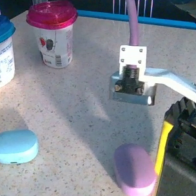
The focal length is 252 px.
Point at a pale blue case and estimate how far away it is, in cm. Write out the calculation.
Position in the image: (13, 147)
Edges: (13, 130), (15, 163)
Span in the image = √((15 - 13)² + (163 - 130)²) = 33 px
Real span ≈ 4.1 cm
Depth = focal length · real span / span in the image = 252 · 4.1 / 33 = 31.3 cm
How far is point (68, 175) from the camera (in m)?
0.295
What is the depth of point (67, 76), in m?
0.471
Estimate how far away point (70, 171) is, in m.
0.300
